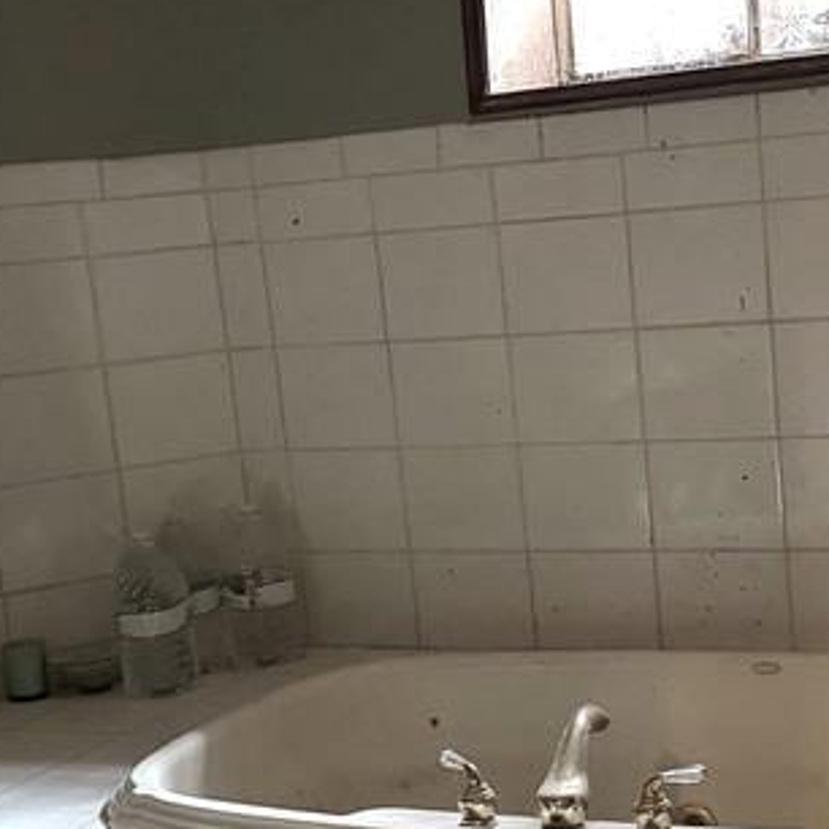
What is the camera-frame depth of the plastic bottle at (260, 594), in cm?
335.0
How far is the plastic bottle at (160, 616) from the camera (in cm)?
322.7
